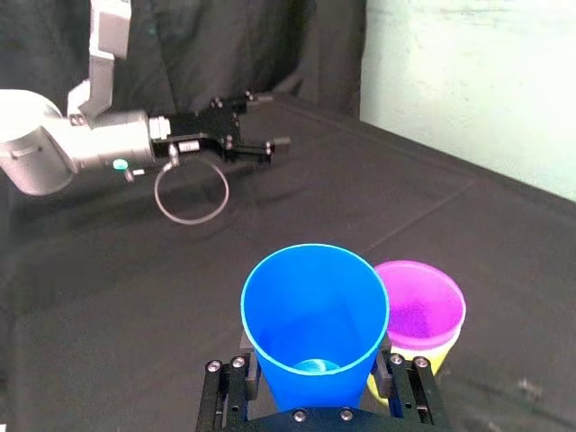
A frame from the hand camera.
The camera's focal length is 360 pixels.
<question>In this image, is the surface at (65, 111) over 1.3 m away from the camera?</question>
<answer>No</answer>
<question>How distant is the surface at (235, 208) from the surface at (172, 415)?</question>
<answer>0.272 m</answer>
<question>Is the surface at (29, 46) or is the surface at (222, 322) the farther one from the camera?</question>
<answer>The surface at (29, 46)</answer>
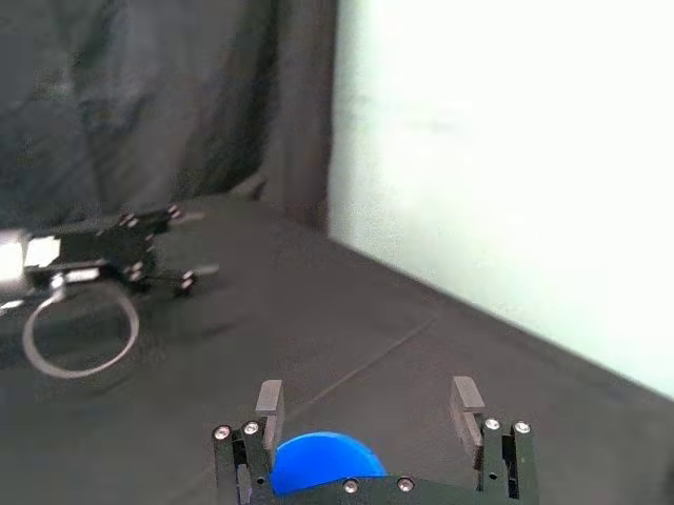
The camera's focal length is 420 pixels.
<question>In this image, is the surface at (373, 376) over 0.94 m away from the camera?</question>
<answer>No</answer>
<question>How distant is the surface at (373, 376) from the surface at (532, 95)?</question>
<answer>0.527 m</answer>
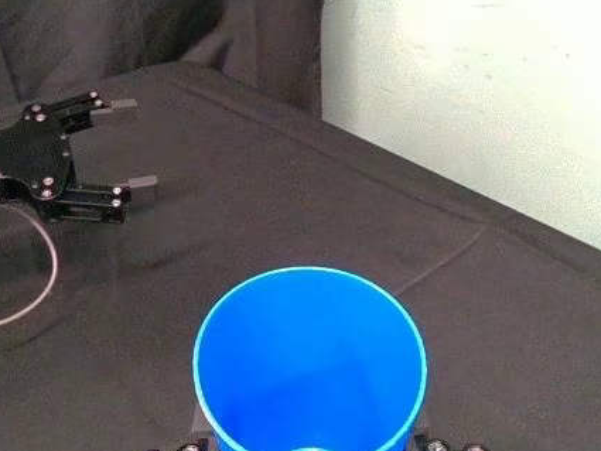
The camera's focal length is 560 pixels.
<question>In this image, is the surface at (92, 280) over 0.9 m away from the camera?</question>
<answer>No</answer>
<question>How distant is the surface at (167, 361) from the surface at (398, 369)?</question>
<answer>0.241 m</answer>
